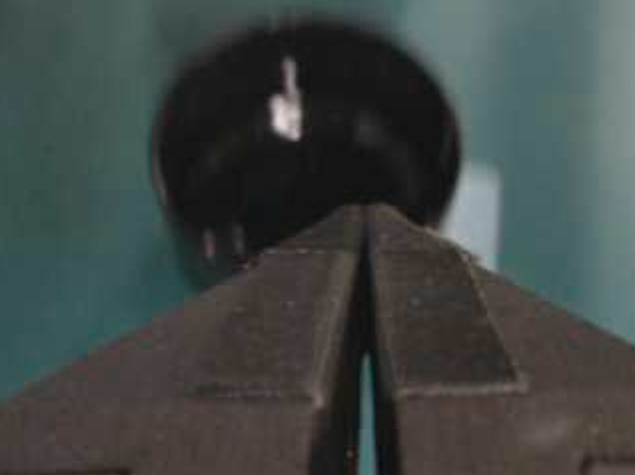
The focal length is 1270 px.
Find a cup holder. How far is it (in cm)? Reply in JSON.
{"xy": [306, 134], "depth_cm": 35.3}
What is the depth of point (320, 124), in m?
0.352
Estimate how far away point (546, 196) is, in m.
0.360
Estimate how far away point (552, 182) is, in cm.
36.2
